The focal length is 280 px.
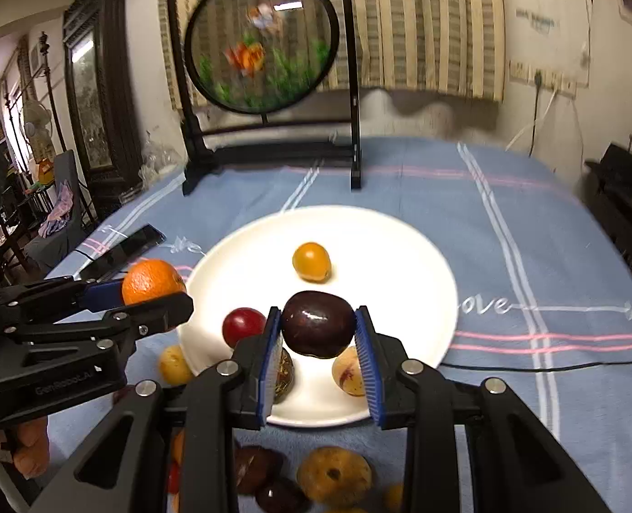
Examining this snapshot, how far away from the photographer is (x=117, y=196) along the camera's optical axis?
1.364 meters

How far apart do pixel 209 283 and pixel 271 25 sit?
0.430m

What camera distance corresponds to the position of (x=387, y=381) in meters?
0.070

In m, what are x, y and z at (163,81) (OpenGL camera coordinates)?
(-0.803, 0.899, -1.085)

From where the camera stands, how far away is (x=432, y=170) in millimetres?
456

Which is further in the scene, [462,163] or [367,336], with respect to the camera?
[462,163]

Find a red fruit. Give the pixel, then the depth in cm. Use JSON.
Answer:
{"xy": [243, 327], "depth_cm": 20.8}

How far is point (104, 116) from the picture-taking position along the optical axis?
1.057m

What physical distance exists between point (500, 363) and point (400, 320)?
3.94 inches

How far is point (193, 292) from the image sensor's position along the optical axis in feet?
0.850

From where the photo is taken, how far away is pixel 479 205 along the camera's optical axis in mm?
356

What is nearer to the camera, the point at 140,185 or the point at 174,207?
the point at 174,207

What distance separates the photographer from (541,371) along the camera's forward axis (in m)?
0.166

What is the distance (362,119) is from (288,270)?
943 mm

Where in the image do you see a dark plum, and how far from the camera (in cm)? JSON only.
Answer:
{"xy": [318, 323], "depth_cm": 10.1}

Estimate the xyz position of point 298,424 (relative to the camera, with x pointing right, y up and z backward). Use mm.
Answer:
(-11, -105, -152)

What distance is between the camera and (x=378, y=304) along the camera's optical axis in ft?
0.839

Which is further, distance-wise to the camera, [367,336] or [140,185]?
[140,185]

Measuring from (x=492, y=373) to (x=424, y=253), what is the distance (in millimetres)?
136
